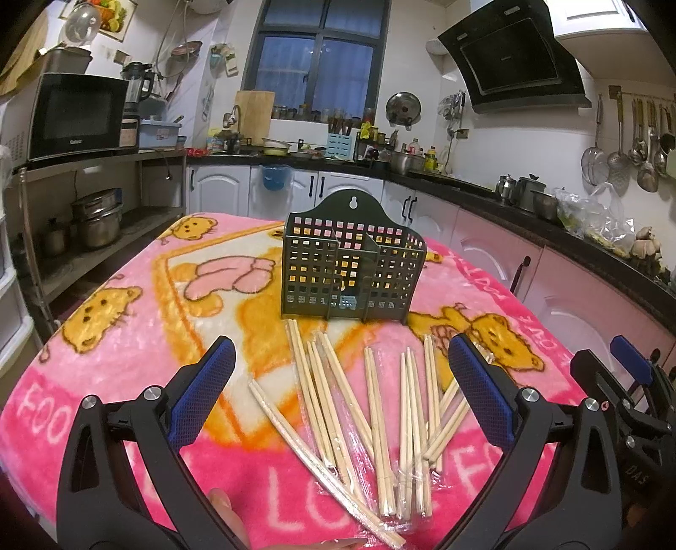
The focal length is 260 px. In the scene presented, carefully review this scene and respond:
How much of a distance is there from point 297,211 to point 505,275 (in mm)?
1251

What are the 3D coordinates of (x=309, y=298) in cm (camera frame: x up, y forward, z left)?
(-3.7, 32.6, 3.6)

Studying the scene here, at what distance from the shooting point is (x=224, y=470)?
0.134 metres

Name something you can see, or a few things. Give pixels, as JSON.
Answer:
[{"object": "pink cartoon blanket", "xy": [105, 372]}, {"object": "dark green perforated utensil holder", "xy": [350, 271]}]

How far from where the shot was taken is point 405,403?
0.217 metres

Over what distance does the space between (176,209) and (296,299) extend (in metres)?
1.427

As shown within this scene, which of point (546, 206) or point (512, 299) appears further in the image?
point (546, 206)

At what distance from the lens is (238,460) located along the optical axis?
14.6cm

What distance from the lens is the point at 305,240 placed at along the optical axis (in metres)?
0.297

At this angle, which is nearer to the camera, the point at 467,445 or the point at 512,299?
the point at 467,445

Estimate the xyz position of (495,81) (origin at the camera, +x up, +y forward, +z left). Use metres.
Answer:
(1.038, 0.957, -0.874)

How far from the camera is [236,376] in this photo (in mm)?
225

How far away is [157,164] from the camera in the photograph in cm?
124.9

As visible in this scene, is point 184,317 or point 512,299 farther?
point 512,299

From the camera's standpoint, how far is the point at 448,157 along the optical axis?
5.494 ft

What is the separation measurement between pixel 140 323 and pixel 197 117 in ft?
6.096

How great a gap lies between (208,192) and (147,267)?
123.0cm

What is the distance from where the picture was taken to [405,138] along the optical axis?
193.0 cm
